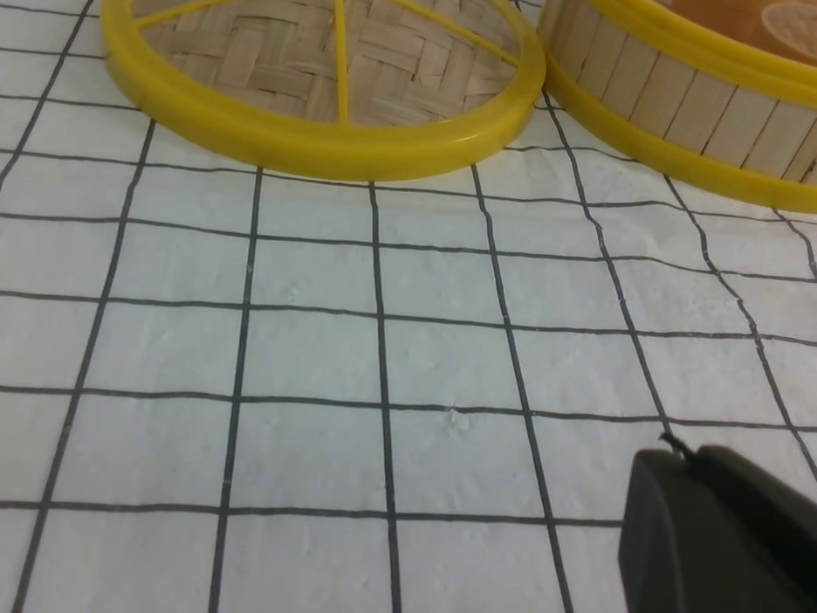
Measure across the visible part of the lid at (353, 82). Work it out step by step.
Physical size ≈ 20.2 cm
Endpoints: (115, 82), (542, 82)
Size in the image = 542 - 115 = 427 px
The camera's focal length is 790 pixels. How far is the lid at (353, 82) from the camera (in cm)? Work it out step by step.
Depth = focal length * physical size / size in the image = 790 * 20.2 / 427 = 37.4 cm
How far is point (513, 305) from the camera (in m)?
0.293
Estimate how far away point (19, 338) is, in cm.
24.9
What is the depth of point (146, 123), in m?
0.340
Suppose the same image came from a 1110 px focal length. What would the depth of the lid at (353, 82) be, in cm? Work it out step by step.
Depth = focal length * physical size / size in the image = 1110 * 20.2 / 427 = 52.5 cm
